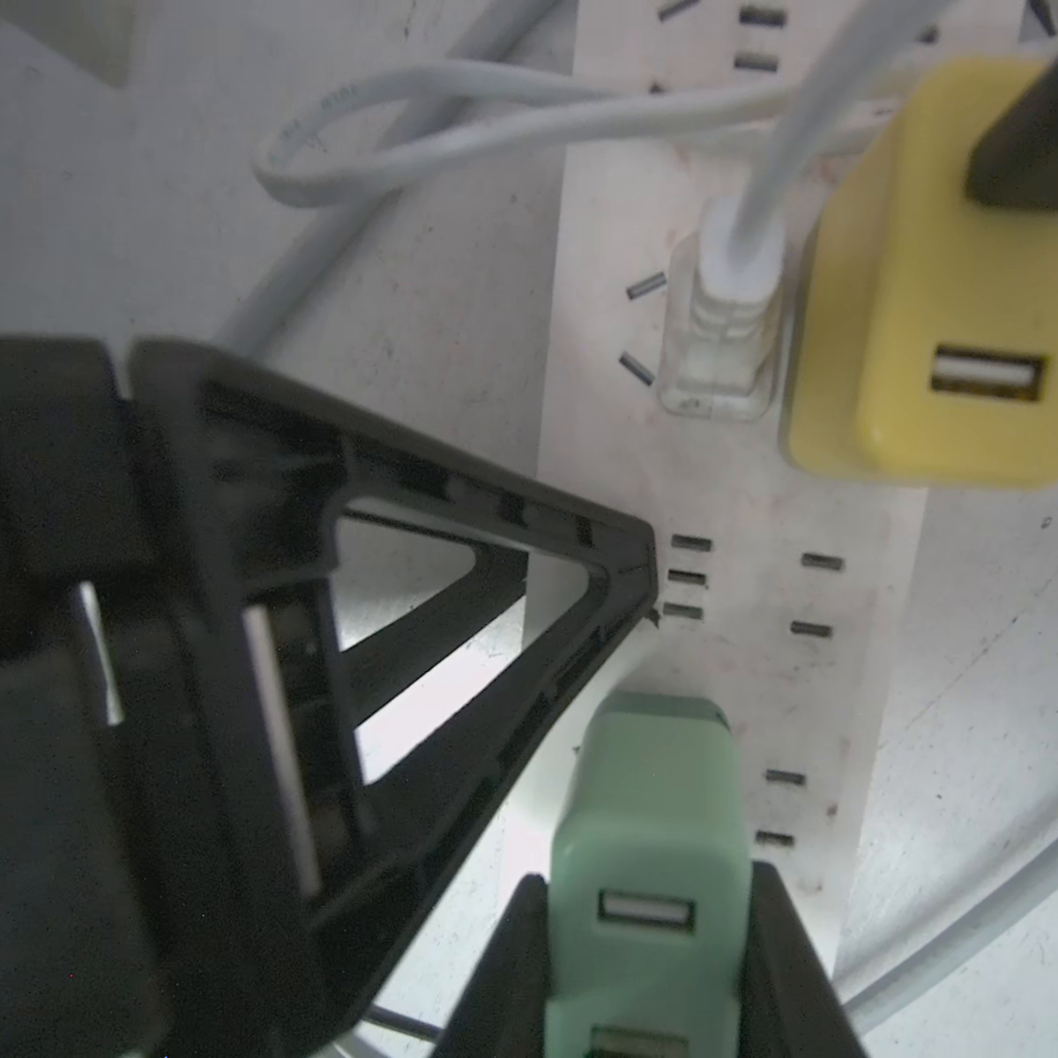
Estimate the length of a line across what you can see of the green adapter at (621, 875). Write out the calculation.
Real span ≈ 2.5 cm
Edge pixels: (548, 874), (752, 879)
Span in the image = √((752 - 548)² + (879 - 874)²) = 204 px
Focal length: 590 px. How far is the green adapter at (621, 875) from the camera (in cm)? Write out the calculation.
Depth = focal length · real span / span in the image = 590 · 2.5 / 204 = 7.2 cm
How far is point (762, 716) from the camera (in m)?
0.111
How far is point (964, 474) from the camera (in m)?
0.067
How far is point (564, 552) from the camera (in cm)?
9.7
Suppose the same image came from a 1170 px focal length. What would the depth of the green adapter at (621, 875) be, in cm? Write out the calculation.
Depth = focal length · real span / span in the image = 1170 · 2.5 / 204 = 14.3 cm
